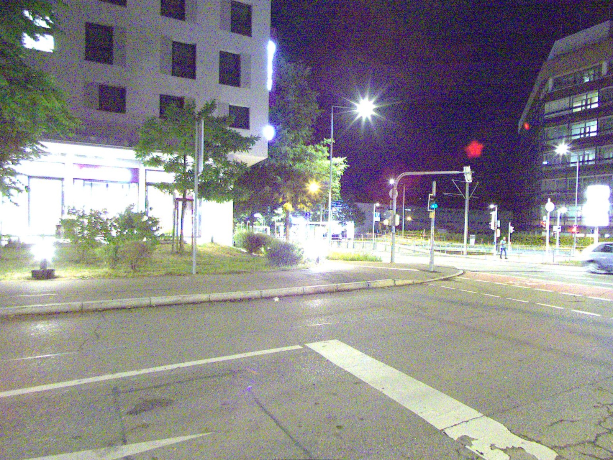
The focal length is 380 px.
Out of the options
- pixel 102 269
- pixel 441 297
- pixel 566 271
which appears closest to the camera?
pixel 441 297

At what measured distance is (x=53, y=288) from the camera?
22.9 ft

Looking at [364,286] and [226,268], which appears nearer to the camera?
[364,286]

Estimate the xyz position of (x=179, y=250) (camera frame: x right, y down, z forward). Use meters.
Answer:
(-4.72, 0.75, 14.11)

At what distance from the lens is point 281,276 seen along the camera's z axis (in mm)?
9733

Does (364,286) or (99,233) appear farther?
(99,233)

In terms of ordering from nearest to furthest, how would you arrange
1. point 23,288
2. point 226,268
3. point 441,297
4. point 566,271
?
point 23,288 → point 441,297 → point 226,268 → point 566,271

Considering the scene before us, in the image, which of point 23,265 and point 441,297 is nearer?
point 441,297

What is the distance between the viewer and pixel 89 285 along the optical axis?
740 centimetres

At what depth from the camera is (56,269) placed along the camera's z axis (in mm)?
9009

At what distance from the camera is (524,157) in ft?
228

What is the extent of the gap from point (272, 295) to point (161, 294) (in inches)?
87.5

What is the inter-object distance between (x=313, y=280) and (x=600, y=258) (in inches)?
585

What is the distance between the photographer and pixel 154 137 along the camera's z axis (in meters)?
14.7

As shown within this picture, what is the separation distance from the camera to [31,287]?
7.08 metres

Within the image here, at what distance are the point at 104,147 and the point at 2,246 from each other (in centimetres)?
575

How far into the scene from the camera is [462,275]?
12.9 m

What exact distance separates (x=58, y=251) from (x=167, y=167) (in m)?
4.31

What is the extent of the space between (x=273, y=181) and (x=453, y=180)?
1787 cm

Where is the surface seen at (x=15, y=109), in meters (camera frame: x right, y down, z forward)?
(-5.66, -2.24, 7.40)

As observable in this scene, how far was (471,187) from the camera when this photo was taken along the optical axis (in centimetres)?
3866

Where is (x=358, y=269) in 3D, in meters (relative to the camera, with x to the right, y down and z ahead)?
(1.60, 1.17, 11.65)

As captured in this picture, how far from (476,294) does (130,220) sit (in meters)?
9.71
